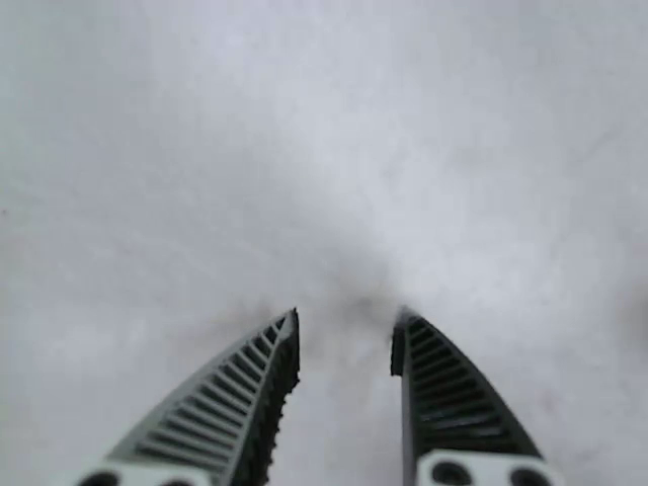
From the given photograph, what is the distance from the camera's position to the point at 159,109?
10.2 cm

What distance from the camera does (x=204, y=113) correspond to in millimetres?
102

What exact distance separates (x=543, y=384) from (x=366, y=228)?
0.197 feet

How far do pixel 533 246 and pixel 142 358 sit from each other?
0.321 ft

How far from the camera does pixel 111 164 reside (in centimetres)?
10.4

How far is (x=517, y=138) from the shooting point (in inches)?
4.03

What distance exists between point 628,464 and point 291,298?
10.1cm

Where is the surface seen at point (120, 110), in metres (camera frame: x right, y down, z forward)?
(-0.042, -0.028, 0.102)

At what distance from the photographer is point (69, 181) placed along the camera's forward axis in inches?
4.15

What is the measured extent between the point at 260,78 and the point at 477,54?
0.153 feet

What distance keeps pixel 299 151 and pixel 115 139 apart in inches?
1.61

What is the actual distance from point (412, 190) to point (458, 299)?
2.9 centimetres

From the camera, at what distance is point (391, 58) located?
99 millimetres

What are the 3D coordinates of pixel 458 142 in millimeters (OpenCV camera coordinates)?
(32, -21, 103)

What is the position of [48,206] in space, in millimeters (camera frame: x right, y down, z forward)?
(-61, -7, 107)

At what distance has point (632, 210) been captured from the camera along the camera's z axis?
0.106 metres

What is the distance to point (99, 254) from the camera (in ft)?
0.357

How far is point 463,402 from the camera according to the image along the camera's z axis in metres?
0.088
